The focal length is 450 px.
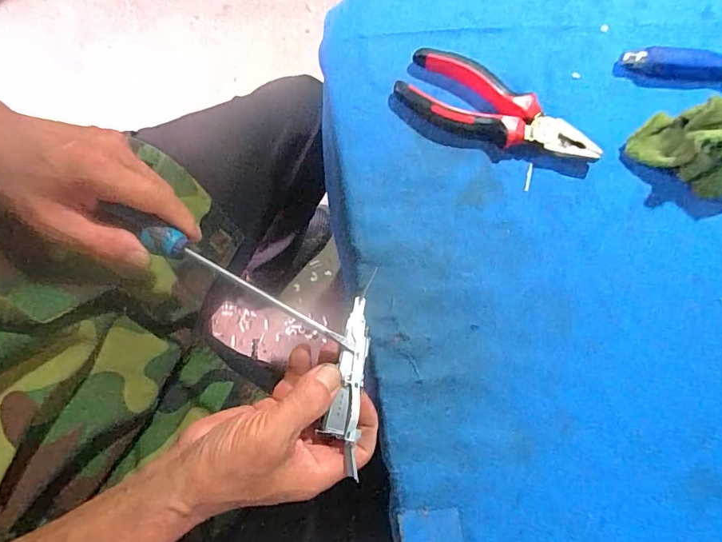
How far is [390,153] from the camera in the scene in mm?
355

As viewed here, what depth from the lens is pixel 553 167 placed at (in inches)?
14.34

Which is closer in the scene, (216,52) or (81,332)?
(81,332)

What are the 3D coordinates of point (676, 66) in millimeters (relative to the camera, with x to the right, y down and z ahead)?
(252, -164, 379)

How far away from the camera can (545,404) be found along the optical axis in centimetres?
33.6

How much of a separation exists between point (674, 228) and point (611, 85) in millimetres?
125

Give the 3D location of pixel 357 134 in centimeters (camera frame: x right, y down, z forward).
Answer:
(-0.4, -10.8, 35.8)

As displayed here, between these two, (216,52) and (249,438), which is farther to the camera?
(216,52)

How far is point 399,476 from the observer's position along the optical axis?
1.042 feet

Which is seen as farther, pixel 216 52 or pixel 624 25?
pixel 216 52

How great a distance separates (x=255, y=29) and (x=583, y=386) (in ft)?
3.475

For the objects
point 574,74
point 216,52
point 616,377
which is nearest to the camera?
point 616,377

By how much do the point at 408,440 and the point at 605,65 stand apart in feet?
1.109

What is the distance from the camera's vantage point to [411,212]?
0.350m

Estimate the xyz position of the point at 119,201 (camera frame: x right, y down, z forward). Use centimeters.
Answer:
(-16.1, -4.6, 28.9)

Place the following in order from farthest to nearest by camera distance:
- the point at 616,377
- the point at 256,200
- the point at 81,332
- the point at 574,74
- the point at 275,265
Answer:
the point at 275,265 > the point at 256,200 > the point at 574,74 > the point at 616,377 > the point at 81,332

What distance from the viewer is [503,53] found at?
0.380m

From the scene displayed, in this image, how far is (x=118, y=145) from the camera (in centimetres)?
29.2

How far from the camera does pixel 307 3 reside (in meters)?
1.082

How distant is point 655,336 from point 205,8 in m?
1.139

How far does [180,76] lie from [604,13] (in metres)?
0.938

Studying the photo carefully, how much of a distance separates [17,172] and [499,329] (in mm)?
342

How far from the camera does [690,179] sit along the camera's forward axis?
1.172 feet
